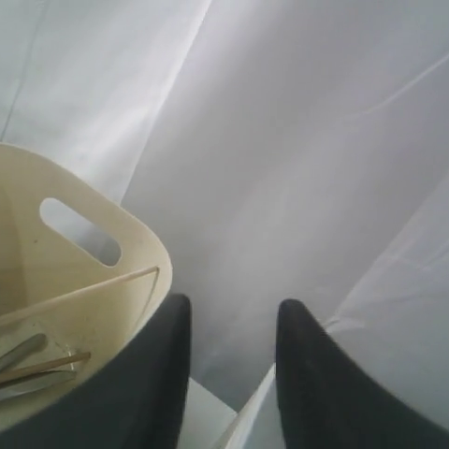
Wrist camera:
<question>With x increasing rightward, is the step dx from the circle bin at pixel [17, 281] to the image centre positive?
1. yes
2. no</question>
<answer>1.</answer>
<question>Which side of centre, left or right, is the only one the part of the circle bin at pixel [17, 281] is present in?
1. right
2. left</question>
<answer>2.</answer>
